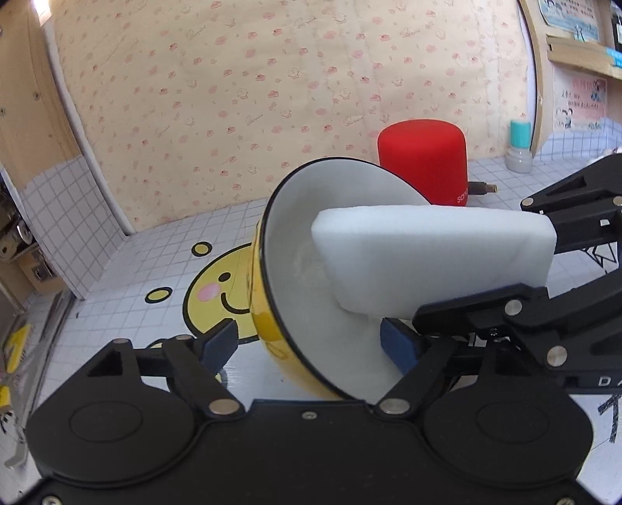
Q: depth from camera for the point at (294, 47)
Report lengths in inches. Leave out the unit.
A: 9.3
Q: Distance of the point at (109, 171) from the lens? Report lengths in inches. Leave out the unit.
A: 12.3
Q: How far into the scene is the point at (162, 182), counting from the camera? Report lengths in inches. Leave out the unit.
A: 13.1
